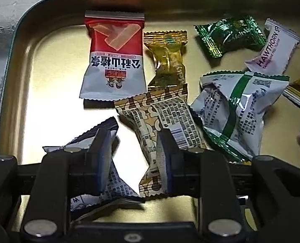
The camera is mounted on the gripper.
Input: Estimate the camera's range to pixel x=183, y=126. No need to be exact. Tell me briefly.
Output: Looks like 20 cm.
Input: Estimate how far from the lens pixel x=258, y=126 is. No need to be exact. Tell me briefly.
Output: 20 cm from the camera.
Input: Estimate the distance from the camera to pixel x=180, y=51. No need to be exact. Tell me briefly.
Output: About 24 cm from the camera.
